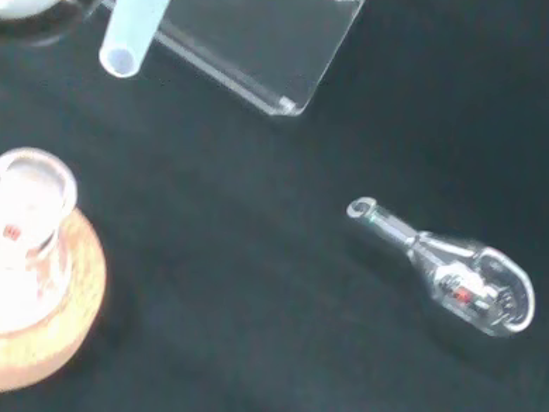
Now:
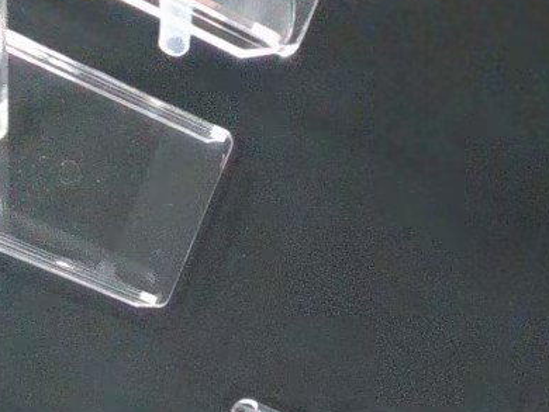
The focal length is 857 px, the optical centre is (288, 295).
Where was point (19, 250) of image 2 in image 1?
[184, 50]
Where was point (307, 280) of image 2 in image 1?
[414, 125]
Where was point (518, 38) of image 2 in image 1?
out of view
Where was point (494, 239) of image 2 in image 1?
out of view
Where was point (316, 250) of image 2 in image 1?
[422, 103]
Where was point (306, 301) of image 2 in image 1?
[411, 141]
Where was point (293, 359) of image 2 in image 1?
[398, 183]
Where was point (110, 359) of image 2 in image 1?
[251, 150]
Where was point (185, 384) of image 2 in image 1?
[310, 183]
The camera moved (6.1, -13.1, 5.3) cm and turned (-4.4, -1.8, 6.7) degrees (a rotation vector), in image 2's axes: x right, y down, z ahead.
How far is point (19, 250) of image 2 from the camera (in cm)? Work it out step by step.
Match in image 1: (184, 50)
Lens distortion: small
With the camera's turn undone = (184, 50) rotated by (4.4, 1.8, -6.7) degrees = (177, -9)
Disparity in y = -9 - 250 = -259 px
Pixels from centre = -9 - 295 = -304 px
Depth = (focal length * move down - pixels from centre * move ahead) / disparity = (857 * (-13.1) - (-304) * 5.3) / (-259) = (-11226.7 - (-1611.2)) / (-259) = -9615.5 / (-259) = 37.1 cm
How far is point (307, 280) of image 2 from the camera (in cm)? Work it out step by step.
Match in image 1: (414, 125)
Lens distortion: small
With the camera's turn undone = (414, 125) rotated by (4.4, 1.8, -6.7) degrees = (419, 39)
Disparity in y = 39 - 280 = -241 px
Pixels from centre = 39 - 295 = -256 px
Depth = (focal length * move down - pixels from centre * move ahead) / disparity = (857 * (-13.1) - (-256) * 5.3) / (-241) = (-11226.7 - (-1356.8)) / (-241) = -9869.9 / (-241) = 41.0 cm
